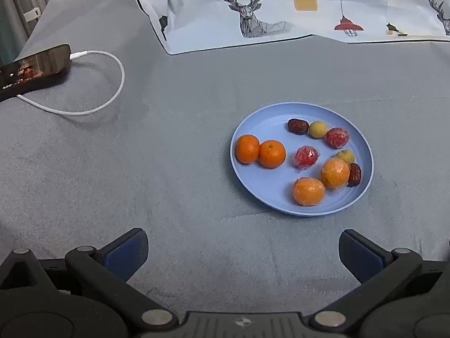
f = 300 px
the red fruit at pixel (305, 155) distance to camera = 38.2cm
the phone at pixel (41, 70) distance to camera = 27.2cm
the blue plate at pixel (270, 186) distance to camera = 37.8cm
